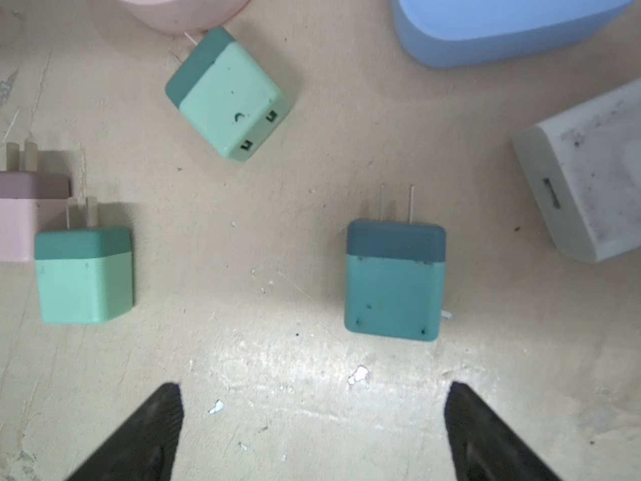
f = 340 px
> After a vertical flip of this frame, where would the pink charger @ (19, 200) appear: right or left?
left
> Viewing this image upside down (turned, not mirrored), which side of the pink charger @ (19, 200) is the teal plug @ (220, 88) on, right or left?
left
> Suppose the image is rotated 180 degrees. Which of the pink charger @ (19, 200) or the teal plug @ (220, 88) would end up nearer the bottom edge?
the teal plug
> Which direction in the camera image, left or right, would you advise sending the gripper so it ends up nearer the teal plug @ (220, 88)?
left
